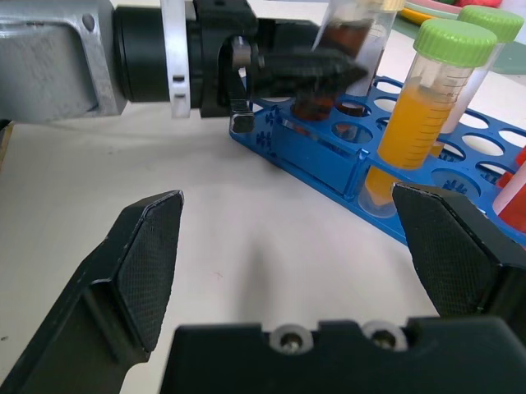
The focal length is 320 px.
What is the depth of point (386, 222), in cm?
21.1
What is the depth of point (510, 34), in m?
0.187
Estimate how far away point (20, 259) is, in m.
0.174
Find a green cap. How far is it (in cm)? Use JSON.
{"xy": [455, 43], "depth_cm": 14.0}
